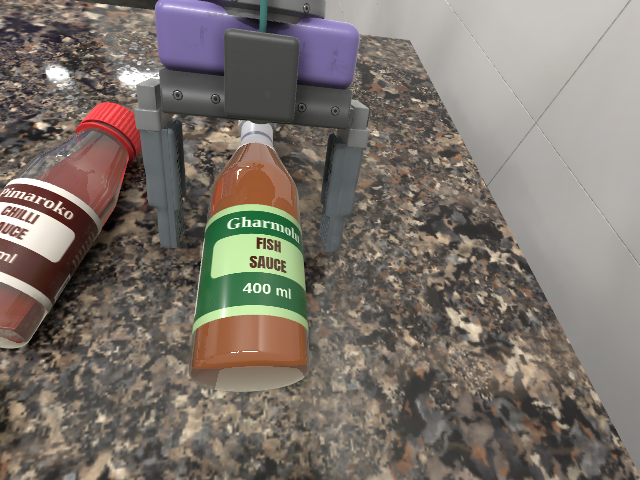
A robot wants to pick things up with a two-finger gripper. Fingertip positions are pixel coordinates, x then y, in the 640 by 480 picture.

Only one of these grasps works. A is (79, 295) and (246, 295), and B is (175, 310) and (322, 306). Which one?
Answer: B

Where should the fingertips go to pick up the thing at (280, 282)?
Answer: [[177, 297], [321, 297]]

